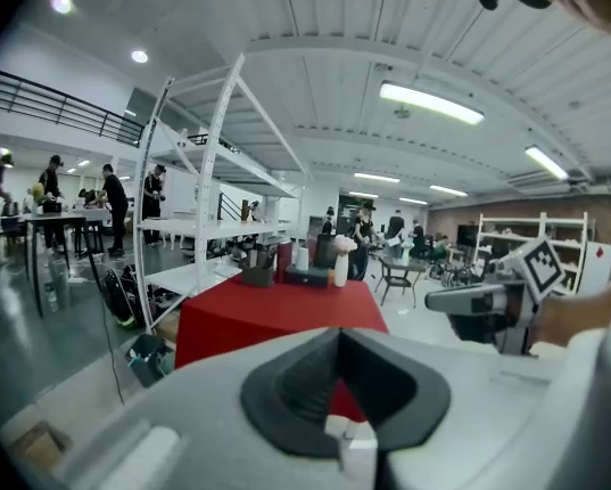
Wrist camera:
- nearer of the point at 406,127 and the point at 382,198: point at 406,127
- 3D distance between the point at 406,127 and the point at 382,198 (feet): 9.3
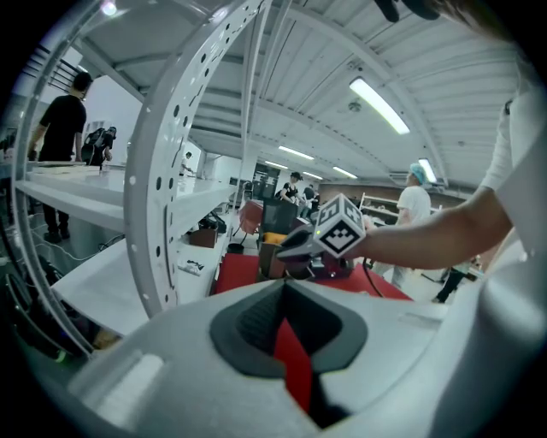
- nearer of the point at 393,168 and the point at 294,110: point at 294,110
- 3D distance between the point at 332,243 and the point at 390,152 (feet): 13.2
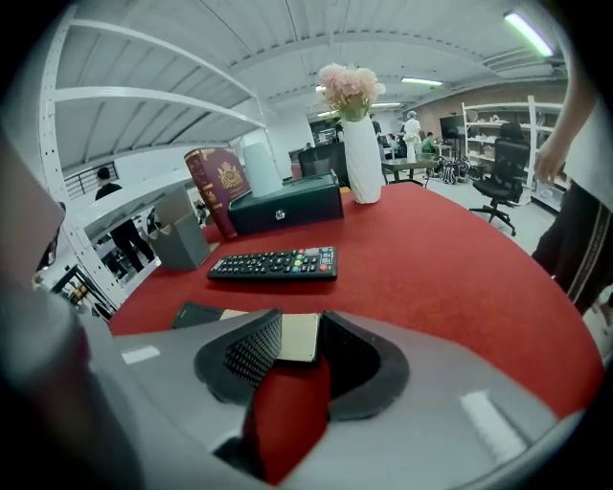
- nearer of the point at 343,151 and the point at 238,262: point at 238,262
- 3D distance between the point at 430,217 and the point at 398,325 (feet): 0.7
